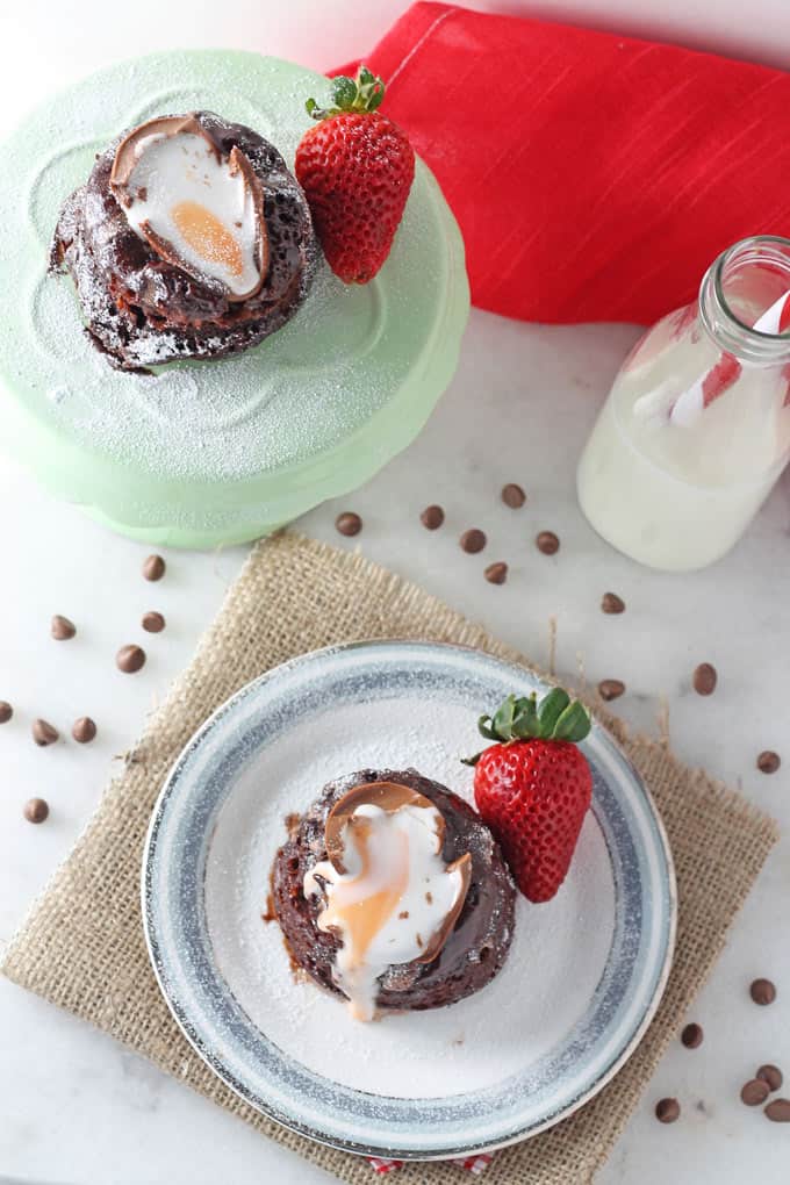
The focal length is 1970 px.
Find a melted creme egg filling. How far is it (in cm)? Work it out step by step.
Location: (385, 887)
Opposite edges: (371, 1019), (395, 784)
Apparent size = √((395 − 371)² + (1019 − 784)²) = 236 px
Real size ≈ 7.4 cm
Depth = focal length × real size / apparent size = 1970 × 7.4 / 236 = 61.8 cm
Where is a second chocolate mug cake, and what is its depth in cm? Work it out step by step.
Location: (185, 242)
Opposite edges: (85, 317), (285, 169)
Apparent size = √((285 − 85)² + (317 − 169)²) = 249 px
Real size ≈ 7.4 cm
Depth = focal length × real size / apparent size = 1970 × 7.4 / 249 = 58.5 cm
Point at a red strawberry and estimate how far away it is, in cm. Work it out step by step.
Location: (356, 176)
Opposite edges: (358, 282), (360, 66)
Apparent size = √((360 − 358)² + (282 − 66)²) = 216 px
Real size ≈ 6.5 cm
Depth = focal length × real size / apparent size = 1970 × 6.5 / 216 = 59.3 cm
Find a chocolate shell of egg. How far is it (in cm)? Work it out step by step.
Location: (193, 202)
Opposite edges: (134, 129), (259, 288)
Apparent size = √((259 − 134)² + (288 − 129)²) = 202 px
Real size ≈ 5.9 cm
Depth = focal length × real size / apparent size = 1970 × 5.9 / 202 = 57.5 cm
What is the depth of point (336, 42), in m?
0.70
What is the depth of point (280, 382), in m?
0.61
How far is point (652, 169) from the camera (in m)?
0.68
